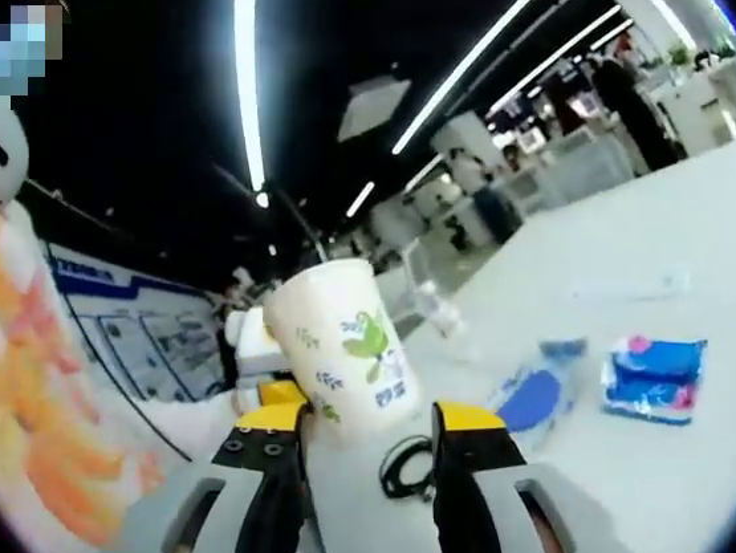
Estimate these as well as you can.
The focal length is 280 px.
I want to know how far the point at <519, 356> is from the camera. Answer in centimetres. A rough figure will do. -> 41 centimeters.
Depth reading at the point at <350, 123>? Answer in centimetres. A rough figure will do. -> 309 centimeters.
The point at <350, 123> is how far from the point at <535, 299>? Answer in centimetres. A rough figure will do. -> 325 centimeters.
